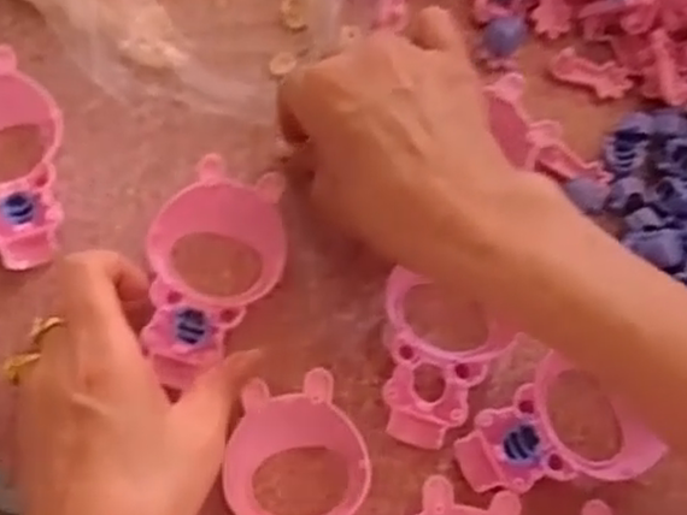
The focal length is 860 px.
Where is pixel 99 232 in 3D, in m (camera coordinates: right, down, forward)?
(-0.117, -0.012, 0.404)

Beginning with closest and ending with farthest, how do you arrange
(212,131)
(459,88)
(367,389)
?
(459,88) → (367,389) → (212,131)

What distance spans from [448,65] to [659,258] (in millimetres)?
133

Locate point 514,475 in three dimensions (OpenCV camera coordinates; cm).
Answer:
(7.2, 9.3, 36.5)

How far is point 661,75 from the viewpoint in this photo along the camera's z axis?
0.438 m

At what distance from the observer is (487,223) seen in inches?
12.17

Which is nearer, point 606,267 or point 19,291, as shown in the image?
point 606,267

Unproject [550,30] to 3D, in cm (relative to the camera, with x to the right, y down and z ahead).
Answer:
(10.5, -11.6, 45.8)

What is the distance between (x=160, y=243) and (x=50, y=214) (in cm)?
5.2

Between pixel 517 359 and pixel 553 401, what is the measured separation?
2.5cm

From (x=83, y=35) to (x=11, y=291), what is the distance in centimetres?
12.8

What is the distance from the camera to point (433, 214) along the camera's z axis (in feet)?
1.032

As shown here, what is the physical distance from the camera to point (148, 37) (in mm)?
430

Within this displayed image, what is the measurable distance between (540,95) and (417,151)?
6.19 inches

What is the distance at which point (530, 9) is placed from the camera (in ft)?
1.510

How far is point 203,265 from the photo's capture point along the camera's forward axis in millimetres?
404

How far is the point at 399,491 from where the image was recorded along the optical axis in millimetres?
374

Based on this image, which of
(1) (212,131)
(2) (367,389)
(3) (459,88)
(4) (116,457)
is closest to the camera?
(4) (116,457)

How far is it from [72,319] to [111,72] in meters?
0.156

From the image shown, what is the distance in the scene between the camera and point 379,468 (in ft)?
1.243

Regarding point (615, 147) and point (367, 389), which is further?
point (615, 147)

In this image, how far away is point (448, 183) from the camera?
31.5 centimetres

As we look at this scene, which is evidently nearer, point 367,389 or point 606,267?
point 606,267
